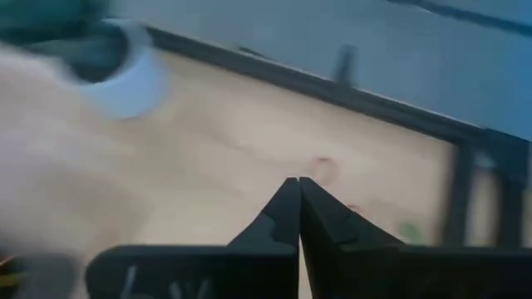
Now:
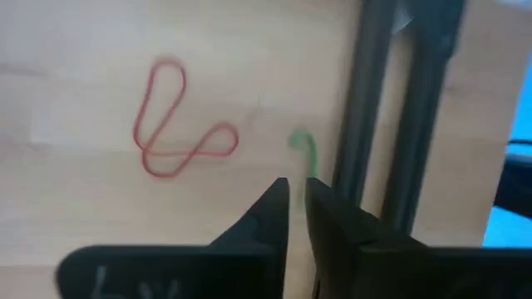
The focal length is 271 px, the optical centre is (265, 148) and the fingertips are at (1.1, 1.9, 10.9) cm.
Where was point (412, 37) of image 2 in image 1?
[499, 176]
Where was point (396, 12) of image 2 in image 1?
[476, 153]
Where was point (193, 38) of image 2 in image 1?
[342, 149]
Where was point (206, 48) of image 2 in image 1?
[349, 156]
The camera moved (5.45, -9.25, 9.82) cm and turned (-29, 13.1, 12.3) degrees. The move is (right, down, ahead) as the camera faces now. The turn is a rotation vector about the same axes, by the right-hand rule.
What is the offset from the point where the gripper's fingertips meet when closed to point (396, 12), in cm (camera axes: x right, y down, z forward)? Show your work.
Same point in image 1: (476, 153)
Lens distortion: small
Without the rotation = (476, 153) rotated by (29, -13.1, -12.3) degrees = (396, -27)
Shift in y = -27 - 12 = -39 px
Pixels from centre = -27 - 148 = -175 px
Depth = (focal length * move down - pixels from centre * move ahead) / shift = (271 * (-9.25) - (-175) * 9.82) / (-39) = (-2506.75 - (-1718.5)) / (-39) = -788.25 / (-39) = 20.2 cm
Right of the camera = (x - centre x) * depth / focal length = (396 - 265) * 20.2 / 271 = 9.8 cm
Down from the camera = (y - centre y) * depth / focal length = (12 - 148) * 20.2 / 271 = -10.1 cm
Offset = (right, down, depth) - fingertips = (9.8, -10.1, 20.2) - (1.1, 1.9, 10.9) = (8.7, -12.0, 9.3) cm
If I closed now, would that point be between the fingertips? no
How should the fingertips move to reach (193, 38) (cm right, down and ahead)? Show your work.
Same point in image 1: (342, 149)
Lens distortion: small
Without the rotation = (342, 149) rotated by (29, -13.1, -12.3) degrees = (266, -10)
Shift in x = 266 - 193 = 73 px
Pixels from centre = 266 - 265 = 1 px
Depth = (focal length * move right - pixels from centre * move ahead) / shift = (271 * 5.45 - 1 * 9.82) / 73 = (1476.95 - 9.82) / 73 = 1467.13 / 73 = 20.1 cm
Right of the camera = (x - centre x) * depth / focal length = (193 - 265) * 20.1 / 271 = -5.3 cm
Down from the camera = (y - centre y) * depth / focal length = (38 - 148) * 20.1 / 271 = -8.2 cm
Offset = (right, down, depth) - fingertips = (-5.3, -8.2, 20.1) - (1.1, 1.9, 10.9) = (-6.4, -10.1, 9.2) cm
If I closed now, would that point be between the fingertips? no
